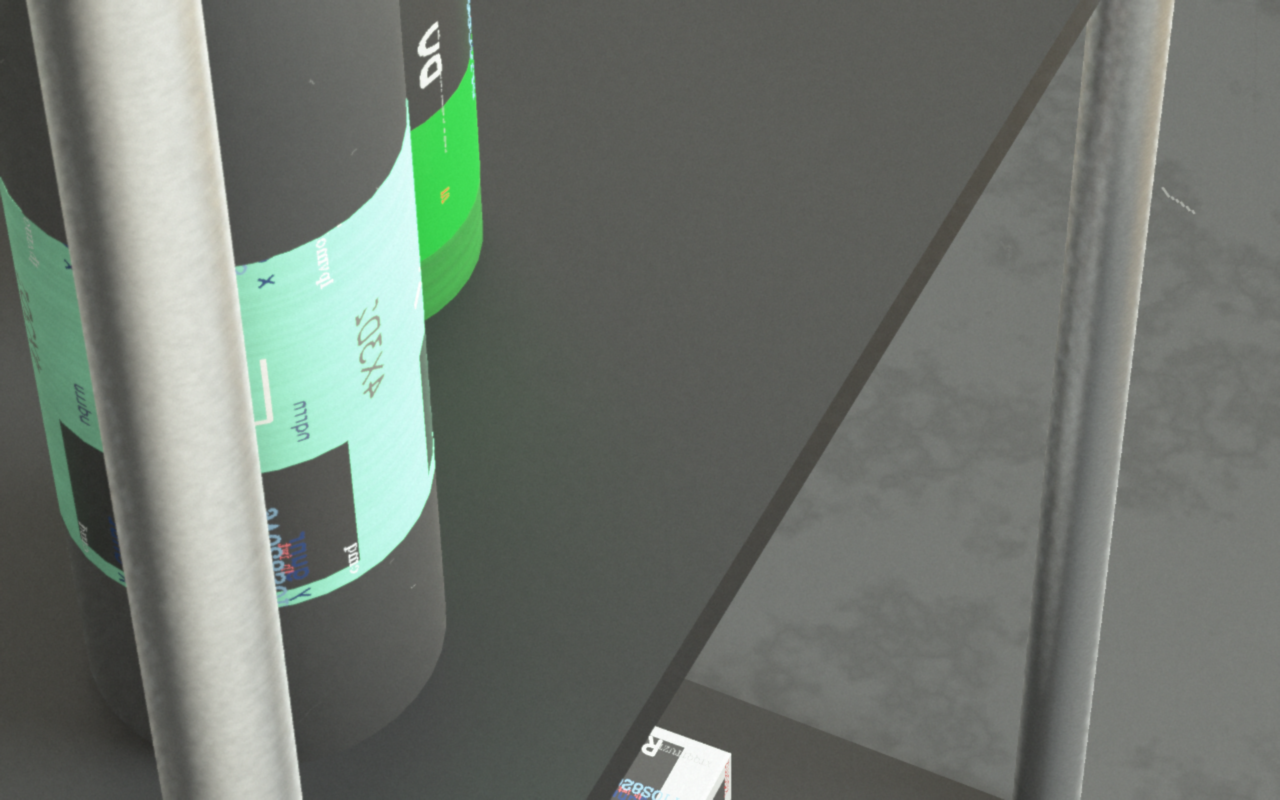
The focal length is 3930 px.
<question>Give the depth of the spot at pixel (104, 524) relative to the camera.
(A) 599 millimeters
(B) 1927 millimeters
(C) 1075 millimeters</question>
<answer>A</answer>
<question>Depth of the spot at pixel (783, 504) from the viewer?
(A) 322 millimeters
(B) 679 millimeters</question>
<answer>B</answer>
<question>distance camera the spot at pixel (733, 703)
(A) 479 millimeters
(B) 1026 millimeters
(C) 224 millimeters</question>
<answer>B</answer>
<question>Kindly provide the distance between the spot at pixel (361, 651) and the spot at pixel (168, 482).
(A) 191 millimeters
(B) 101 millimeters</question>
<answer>A</answer>
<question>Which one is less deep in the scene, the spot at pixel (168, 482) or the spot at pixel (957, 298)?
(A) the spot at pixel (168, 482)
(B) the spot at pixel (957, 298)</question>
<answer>A</answer>
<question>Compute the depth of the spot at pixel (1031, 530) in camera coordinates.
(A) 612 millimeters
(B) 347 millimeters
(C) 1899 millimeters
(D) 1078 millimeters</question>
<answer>D</answer>
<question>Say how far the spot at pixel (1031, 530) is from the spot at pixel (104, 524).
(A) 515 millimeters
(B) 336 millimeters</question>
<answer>A</answer>
